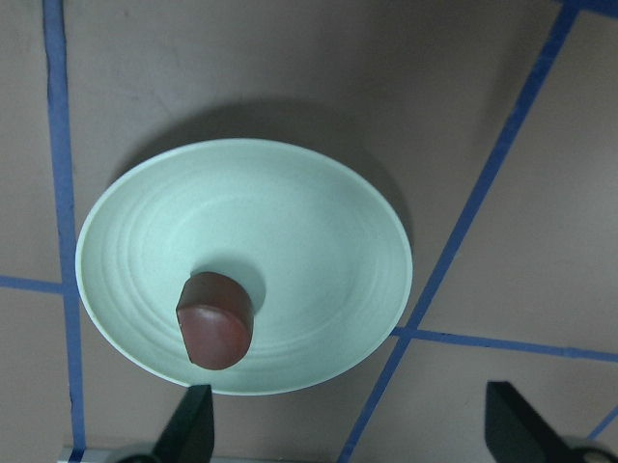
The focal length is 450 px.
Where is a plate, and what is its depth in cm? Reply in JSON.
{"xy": [263, 212], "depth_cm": 26.6}
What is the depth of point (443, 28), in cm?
22.0
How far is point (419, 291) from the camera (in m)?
0.316
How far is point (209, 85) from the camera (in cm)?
22.7
